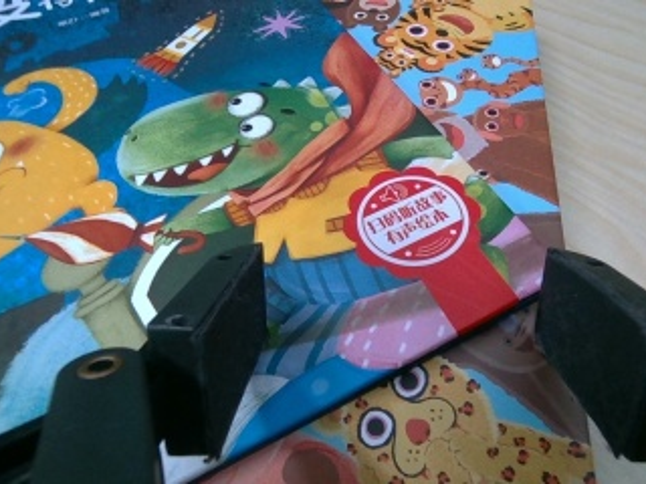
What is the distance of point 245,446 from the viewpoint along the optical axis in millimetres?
100

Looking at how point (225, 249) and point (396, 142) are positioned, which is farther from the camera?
point (396, 142)

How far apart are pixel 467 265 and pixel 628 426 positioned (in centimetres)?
5.8

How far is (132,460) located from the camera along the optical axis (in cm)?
4.5

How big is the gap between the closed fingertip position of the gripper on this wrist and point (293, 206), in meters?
0.036

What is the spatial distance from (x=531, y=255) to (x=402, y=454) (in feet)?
0.190

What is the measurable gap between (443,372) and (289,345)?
3.8 cm

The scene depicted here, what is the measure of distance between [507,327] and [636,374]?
4.7cm

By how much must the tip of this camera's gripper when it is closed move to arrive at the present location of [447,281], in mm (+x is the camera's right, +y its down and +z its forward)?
(15, 4, 3)

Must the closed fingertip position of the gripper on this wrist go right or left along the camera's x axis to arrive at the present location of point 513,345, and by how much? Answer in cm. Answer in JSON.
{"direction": "right", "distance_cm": 3.0}

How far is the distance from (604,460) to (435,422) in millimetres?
44

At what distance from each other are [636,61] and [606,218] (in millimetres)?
97

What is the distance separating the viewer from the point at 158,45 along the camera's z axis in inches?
7.16

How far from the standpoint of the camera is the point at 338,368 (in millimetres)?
105

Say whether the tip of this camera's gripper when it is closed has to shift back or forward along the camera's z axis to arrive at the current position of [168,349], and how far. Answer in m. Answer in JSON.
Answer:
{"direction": "back", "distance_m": 0.047}

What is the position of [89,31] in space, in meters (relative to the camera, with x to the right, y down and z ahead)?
(-0.097, -0.088, 0.191)

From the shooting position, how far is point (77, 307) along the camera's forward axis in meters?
0.103

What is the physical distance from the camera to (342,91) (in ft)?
0.518

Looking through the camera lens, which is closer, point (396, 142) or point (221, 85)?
point (396, 142)

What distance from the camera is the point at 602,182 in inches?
6.48

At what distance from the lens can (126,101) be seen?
0.164 m

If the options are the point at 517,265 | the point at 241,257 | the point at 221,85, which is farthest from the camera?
the point at 221,85

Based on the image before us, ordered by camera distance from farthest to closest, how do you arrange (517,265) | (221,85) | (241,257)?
(221,85) → (517,265) → (241,257)

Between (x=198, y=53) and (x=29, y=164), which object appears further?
(x=198, y=53)

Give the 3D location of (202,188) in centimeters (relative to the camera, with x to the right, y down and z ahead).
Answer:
(-3.4, -1.5, 12.8)

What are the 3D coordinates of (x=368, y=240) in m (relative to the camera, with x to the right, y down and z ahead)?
(0.013, 0.000, 0.124)

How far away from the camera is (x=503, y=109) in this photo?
0.150 m
